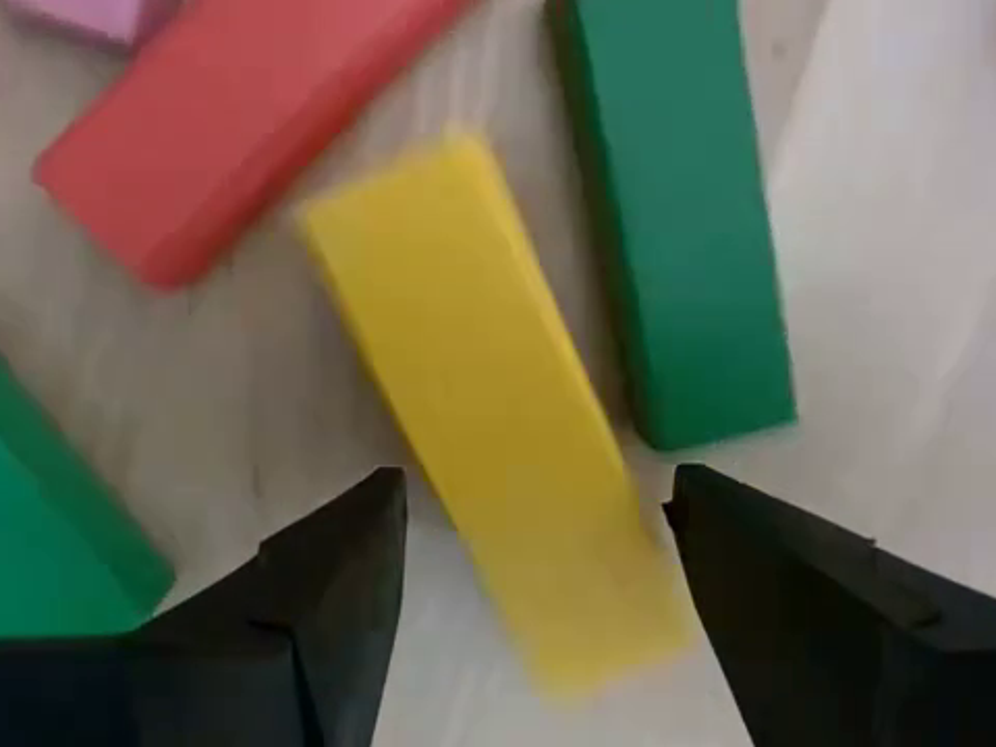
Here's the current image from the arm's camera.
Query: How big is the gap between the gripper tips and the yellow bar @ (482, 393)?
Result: 2.3 centimeters.
